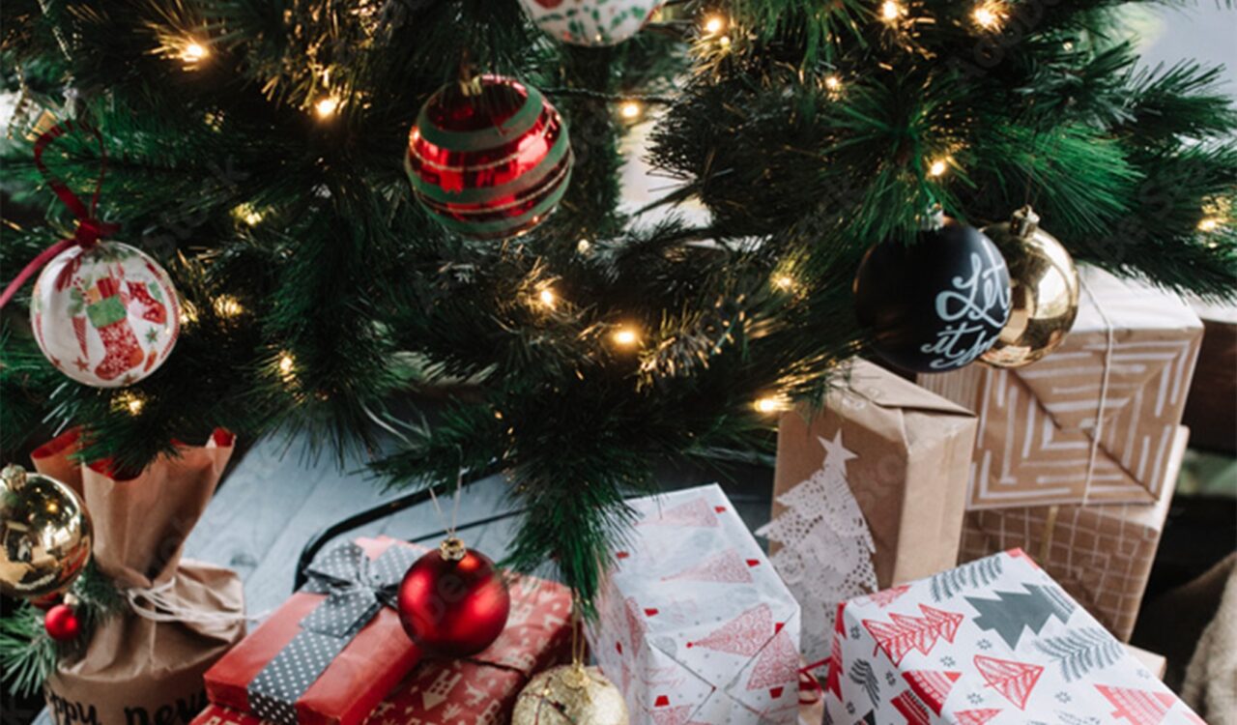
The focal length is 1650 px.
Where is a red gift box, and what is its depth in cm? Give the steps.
Pixel: (344, 671)
Edge pixels: (208, 685), (411, 641)
Size in the image = √((411 − 208)² + (685 − 641)²) = 208 px
Real size ≈ 13.3 cm
Distance = focal length × real size ÷ size in the image = 1650 × 13.3 ÷ 208 = 105.5 cm
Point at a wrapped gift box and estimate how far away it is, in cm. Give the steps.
Pixel: (989, 657)
Edge pixels: (836, 642), (1200, 720)
Size in the image = √((1200 − 836)² + (720 − 642)²) = 372 px
Real size ≈ 21.2 cm
Distance = focal length × real size ÷ size in the image = 1650 × 21.2 ÷ 372 = 94.0 cm
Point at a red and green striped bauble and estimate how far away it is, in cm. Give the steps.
Pixel: (489, 158)
Edge pixels: (416, 124), (563, 190)
Size in the image = √((563 − 416)² + (190 − 124)²) = 161 px
Real size ≈ 7.7 cm
Distance = focal length × real size ÷ size in the image = 1650 × 7.7 ÷ 161 = 78.9 cm
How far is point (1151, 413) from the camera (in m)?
1.166
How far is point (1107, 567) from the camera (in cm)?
121.2
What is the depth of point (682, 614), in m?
1.006
